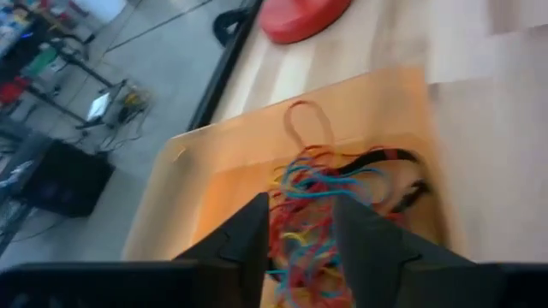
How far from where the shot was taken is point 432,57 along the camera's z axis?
0.251 m

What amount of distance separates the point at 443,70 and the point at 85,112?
3.688 metres

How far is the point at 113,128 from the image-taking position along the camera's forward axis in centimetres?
273.9

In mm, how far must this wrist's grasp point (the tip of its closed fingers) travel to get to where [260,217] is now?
31

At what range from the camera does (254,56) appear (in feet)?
1.364

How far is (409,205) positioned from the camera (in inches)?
7.72

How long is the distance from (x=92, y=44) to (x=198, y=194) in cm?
491.0

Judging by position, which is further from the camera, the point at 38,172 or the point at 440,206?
the point at 38,172

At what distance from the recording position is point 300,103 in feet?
0.734

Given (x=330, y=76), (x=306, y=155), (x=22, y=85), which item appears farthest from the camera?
(x=22, y=85)

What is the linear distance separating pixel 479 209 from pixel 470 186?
16 mm

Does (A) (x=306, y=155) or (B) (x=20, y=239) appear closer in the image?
(A) (x=306, y=155)

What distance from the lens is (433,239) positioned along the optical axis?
17.9 cm

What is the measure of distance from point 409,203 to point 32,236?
3.309 m

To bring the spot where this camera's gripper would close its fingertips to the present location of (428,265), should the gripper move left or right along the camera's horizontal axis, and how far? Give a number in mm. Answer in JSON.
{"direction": "right", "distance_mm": 21}

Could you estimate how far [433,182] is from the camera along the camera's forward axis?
195mm

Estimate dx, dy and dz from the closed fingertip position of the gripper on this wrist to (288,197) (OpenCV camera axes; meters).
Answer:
(0.000, 0.015, 0.120)

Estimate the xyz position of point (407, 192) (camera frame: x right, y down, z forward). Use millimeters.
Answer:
(95, 26, 202)

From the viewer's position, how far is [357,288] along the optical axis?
8.1 centimetres

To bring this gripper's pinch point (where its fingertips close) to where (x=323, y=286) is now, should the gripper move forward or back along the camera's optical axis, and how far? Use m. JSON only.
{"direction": "forward", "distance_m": 0.083}

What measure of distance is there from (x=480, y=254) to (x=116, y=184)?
8.006 ft

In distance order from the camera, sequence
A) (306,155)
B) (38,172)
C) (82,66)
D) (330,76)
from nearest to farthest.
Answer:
1. (306,155)
2. (330,76)
3. (38,172)
4. (82,66)

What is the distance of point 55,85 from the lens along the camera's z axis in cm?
357.2

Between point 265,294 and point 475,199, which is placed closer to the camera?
point 475,199

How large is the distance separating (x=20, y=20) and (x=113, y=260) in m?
2.302

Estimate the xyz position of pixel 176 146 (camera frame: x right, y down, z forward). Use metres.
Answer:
(-0.107, -0.011, 0.299)

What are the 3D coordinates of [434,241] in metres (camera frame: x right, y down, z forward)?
(0.102, 0.055, 0.178)
